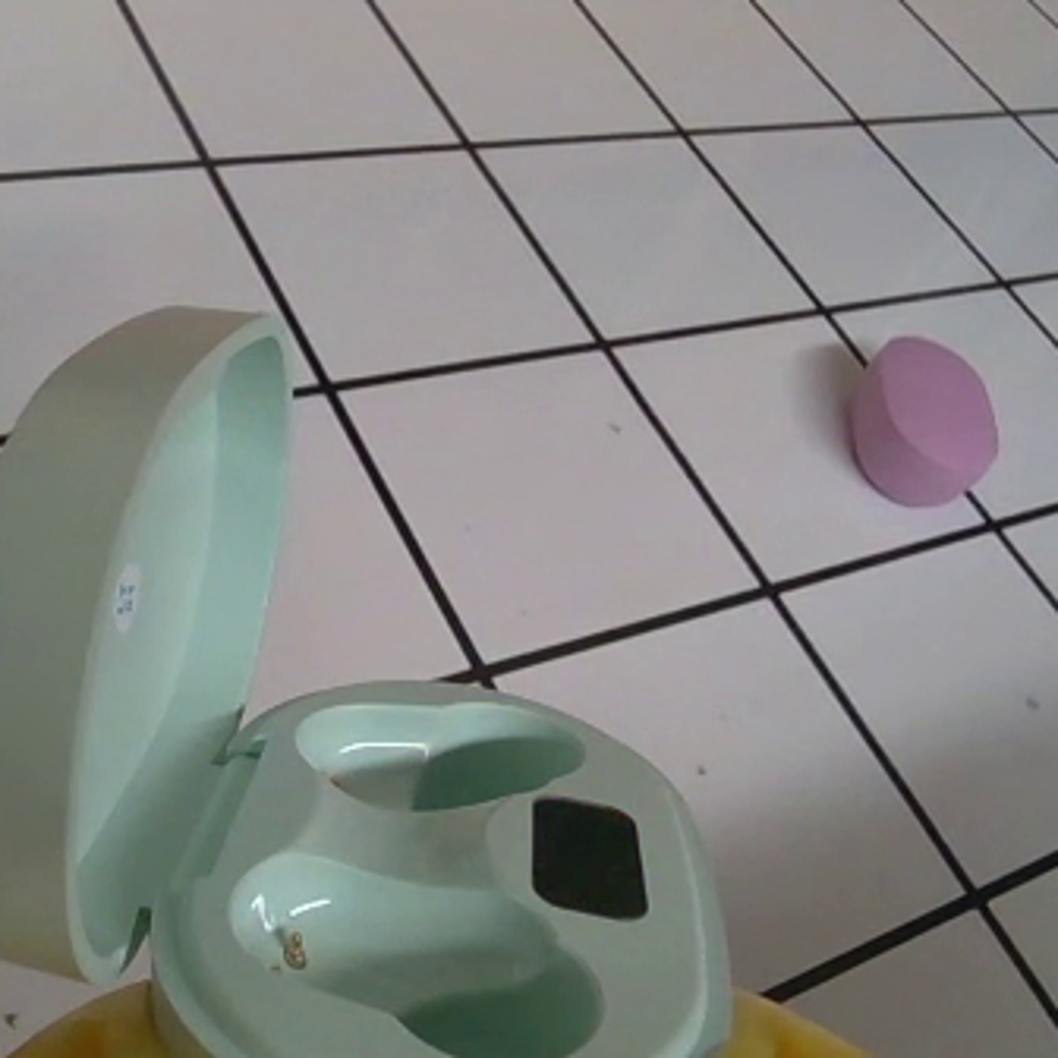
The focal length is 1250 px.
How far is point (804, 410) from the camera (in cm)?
41.4
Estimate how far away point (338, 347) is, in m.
0.37
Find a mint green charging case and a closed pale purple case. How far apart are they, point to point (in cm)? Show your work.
Mint green charging case: pixel (445, 946), depth ≈ 8.6 cm
Closed pale purple case: pixel (927, 423), depth ≈ 39.0 cm
Gap in the image plane ≈ 18.3 cm
Depth gap = 39.0 − 8.6 = 30.4 cm
Distance = √(gap in the image plane² + depth gap²) = √(18.3² + 30.4²) = 35.5 cm
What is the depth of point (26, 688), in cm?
7.6
